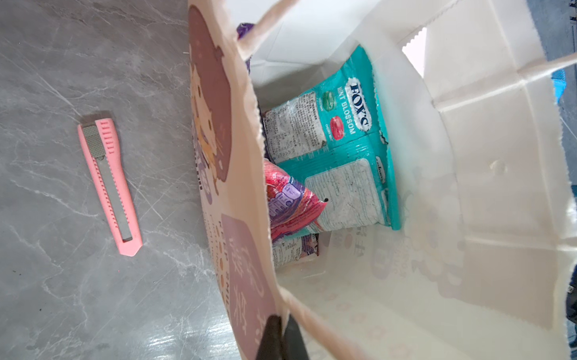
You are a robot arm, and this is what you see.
closer to viewer the spot at pixel (385,139) vs the spot at pixel (504,156) = The spot at pixel (504,156)
the spot at pixel (114,357) or the spot at pixel (341,215) farther away = The spot at pixel (114,357)
the spot at pixel (62,247) z-depth = 28cm
depth at the spot at pixel (208,286) = 33cm
